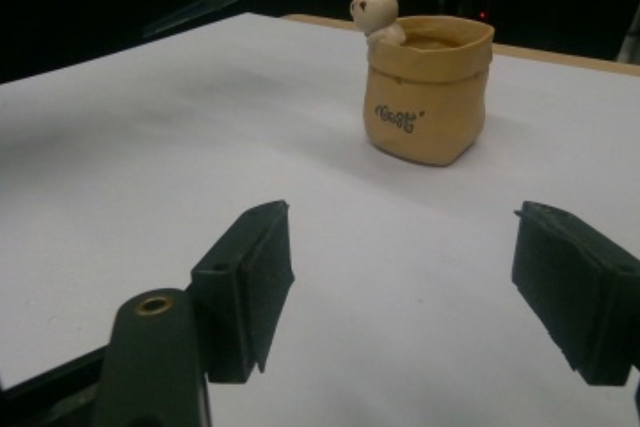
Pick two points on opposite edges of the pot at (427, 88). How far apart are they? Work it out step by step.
Physical span ≈ 7.5 cm
Opposite edges: (367, 86), (484, 94)
Span in the image = √((484 - 367)² + (94 - 86)²) = 117 px
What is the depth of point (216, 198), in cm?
24.9
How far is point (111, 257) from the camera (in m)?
0.21
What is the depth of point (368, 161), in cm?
27.2
